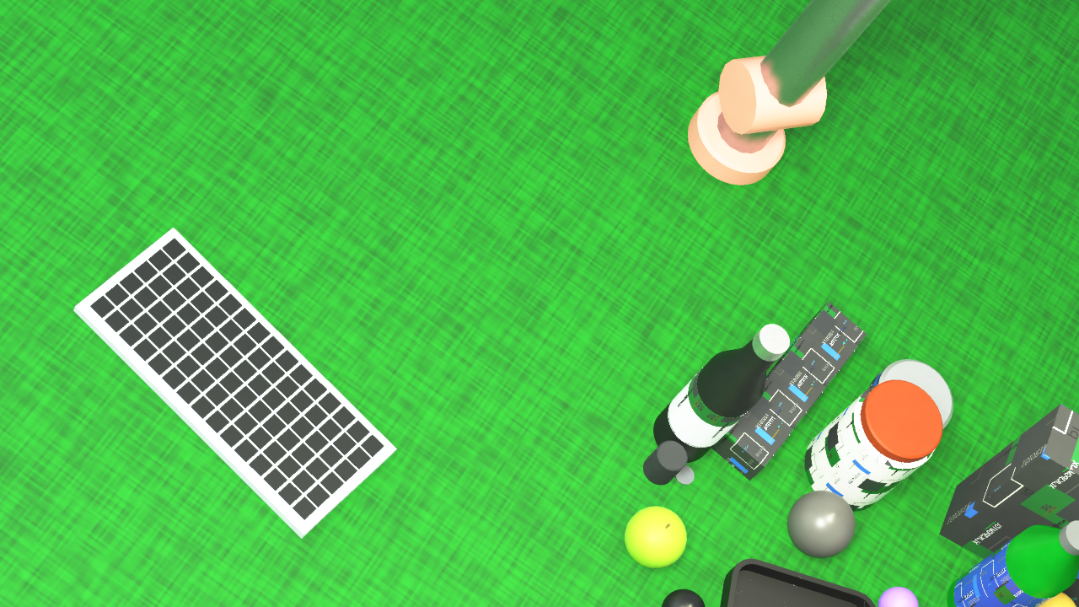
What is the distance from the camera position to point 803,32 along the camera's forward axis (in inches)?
96.27

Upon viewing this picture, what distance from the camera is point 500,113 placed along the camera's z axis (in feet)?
8.493

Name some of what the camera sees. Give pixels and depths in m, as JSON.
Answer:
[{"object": "bottle", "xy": [720, 394], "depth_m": 2.357}, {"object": "box", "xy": [791, 390], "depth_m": 2.512}]

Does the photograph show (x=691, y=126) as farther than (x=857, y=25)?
Yes

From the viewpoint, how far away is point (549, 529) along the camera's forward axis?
240.1cm

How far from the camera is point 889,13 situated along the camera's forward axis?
9.247 feet

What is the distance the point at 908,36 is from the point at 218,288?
88.6 centimetres

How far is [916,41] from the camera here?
2.814 m

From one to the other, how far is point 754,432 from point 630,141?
352 millimetres

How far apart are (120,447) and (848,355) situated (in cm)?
74.8

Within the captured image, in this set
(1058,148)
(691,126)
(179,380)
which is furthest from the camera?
(1058,148)

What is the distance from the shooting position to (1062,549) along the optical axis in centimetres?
235.5

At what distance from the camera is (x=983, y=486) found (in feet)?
8.157

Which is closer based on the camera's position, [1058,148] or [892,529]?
[892,529]

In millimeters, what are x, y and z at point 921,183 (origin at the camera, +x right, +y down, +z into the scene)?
(416, -131, 2729)

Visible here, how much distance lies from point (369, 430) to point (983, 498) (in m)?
0.608

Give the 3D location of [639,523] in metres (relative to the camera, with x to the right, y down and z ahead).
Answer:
(0.095, 0.209, 2.383)

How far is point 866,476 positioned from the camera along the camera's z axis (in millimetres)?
2440
